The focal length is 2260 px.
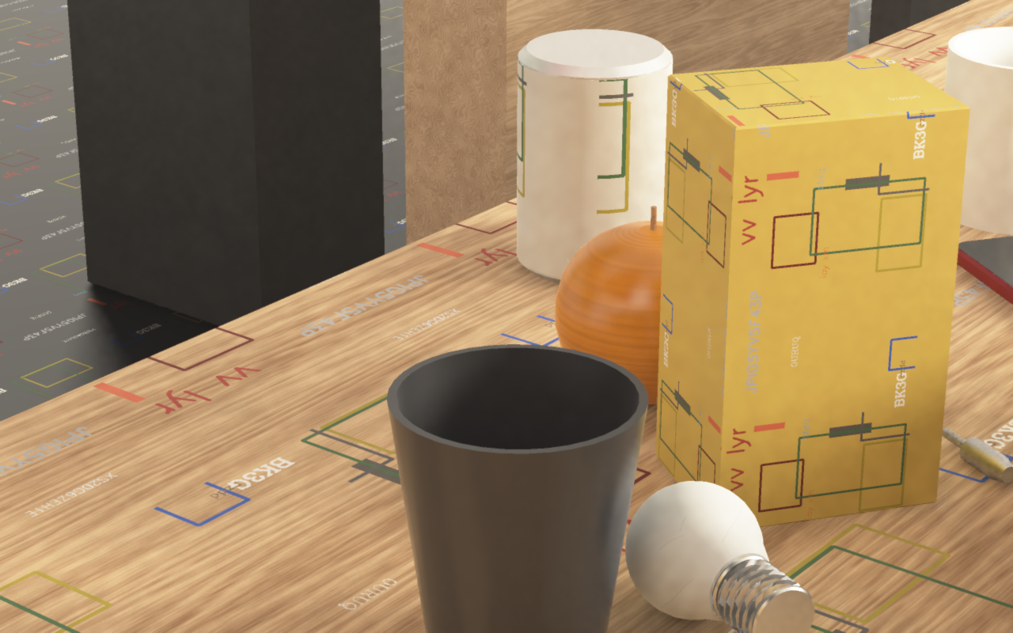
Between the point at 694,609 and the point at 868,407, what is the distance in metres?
0.127

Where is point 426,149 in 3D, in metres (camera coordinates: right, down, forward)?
(-0.078, -0.163, 2.208)

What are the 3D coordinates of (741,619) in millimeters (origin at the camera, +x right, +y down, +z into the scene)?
(78, 101, 753)

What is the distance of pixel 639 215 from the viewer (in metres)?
1.080

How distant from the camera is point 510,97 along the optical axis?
2130 mm

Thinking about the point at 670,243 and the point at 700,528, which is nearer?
the point at 700,528

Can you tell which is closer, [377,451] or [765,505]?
[765,505]

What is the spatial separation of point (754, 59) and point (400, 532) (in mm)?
1683

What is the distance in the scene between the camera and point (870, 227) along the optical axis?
82.9 centimetres

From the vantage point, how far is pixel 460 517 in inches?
28.47

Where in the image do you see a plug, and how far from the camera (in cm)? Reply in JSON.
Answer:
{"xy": [982, 456], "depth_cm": 90.2}

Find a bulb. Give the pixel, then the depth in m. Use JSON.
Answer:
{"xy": [711, 562], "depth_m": 0.768}

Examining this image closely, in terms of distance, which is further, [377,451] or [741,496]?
[377,451]

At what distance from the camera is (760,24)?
246.6 centimetres

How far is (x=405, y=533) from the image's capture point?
2.820 feet

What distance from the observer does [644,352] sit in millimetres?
927

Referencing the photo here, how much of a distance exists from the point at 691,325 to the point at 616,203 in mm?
218

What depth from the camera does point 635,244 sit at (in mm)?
938

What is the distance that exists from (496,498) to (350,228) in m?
2.372
